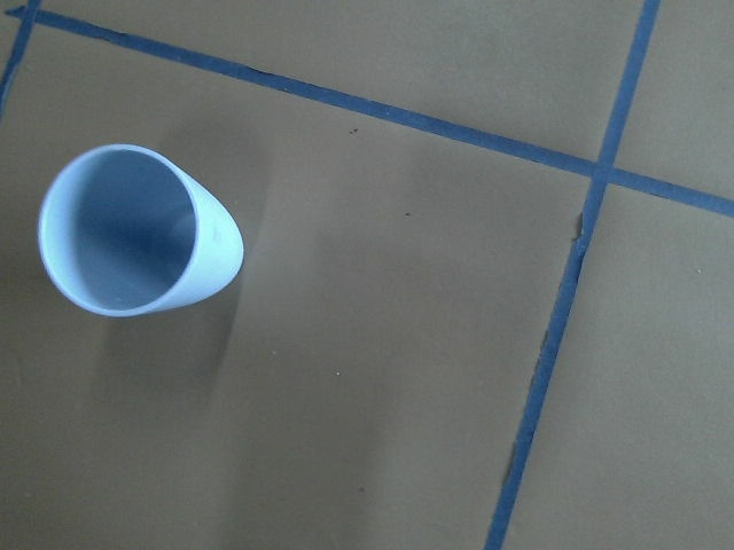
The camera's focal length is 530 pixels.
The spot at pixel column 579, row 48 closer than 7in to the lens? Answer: no
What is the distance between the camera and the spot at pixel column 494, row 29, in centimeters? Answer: 34.4cm
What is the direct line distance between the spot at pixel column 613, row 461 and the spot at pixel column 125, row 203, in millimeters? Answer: 324mm
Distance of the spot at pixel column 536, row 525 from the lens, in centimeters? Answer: 32.5cm
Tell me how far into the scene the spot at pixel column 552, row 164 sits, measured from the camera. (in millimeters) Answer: 336mm
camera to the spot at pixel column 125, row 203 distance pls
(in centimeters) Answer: 29.4cm
